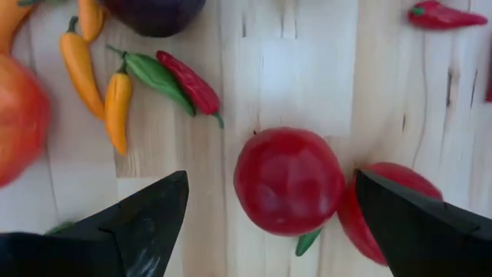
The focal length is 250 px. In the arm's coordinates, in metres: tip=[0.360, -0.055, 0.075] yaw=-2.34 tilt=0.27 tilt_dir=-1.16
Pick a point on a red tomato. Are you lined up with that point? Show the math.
Red tomato: pixel (288, 181)
Going straight down, the gripper lands at: (262, 167)
Error right in the picture ≈ 0.014 m
Error up in the picture ≈ -0.006 m
Picture right, in the arm's axes = (cos(yaw), sin(yaw)) = (cos(-2.34), sin(-2.34)) = (-0.696, -0.718)
Picture up, in the arm's axes = (-sin(yaw), cos(yaw)) = (0.718, -0.696)
Move = error right × picture right + error up × picture up = 0.014 × (-0.696, -0.718) + (-0.006) × (0.718, -0.696) = (-0.014, -0.006) m
Target = tip + move = (0.360, -0.055) + (-0.014, -0.006) = (0.346, -0.061) m
Distance to move = √((-0.014)² + (-0.006)²) = 0.015 m
Lined up (within 0.02 m)? 0.015 < 0.02, so yes
